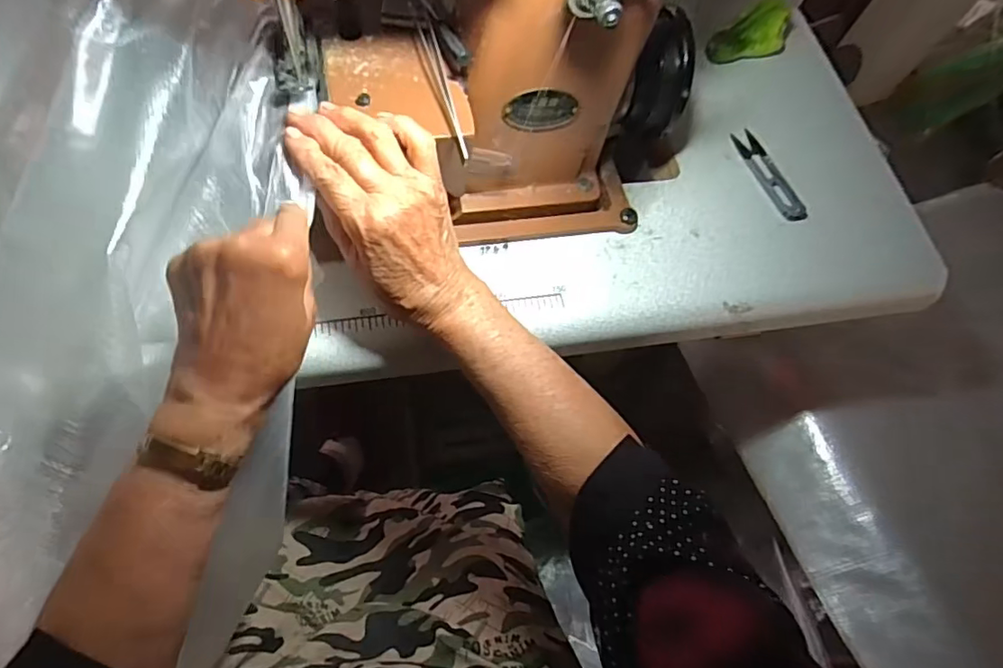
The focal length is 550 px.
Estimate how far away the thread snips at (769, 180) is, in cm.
49.1
